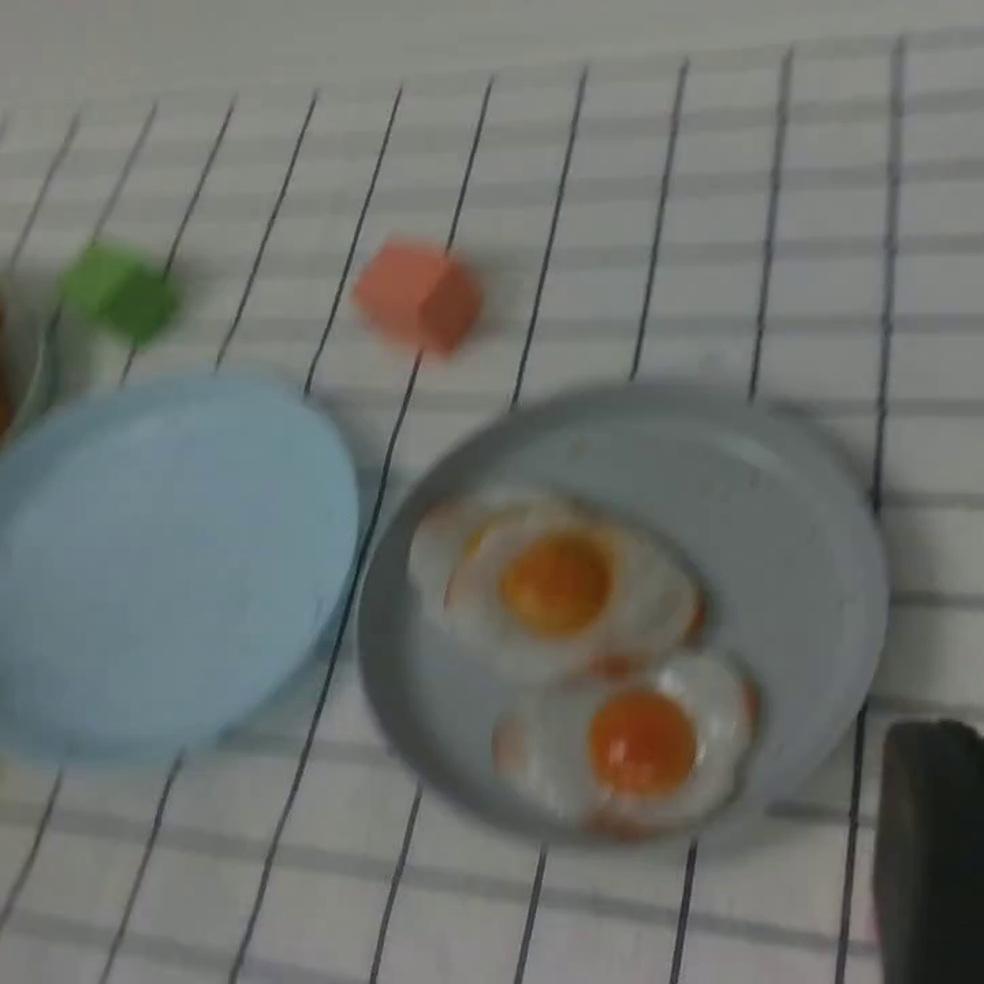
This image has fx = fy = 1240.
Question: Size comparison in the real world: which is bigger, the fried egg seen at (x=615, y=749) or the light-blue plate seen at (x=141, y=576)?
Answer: the light-blue plate

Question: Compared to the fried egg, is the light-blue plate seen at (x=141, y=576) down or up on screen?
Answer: up

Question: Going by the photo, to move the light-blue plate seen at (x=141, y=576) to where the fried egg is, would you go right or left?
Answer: right

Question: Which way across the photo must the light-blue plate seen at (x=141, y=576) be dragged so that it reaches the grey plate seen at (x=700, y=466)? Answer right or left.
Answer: right

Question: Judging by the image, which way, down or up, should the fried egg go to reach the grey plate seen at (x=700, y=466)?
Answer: up

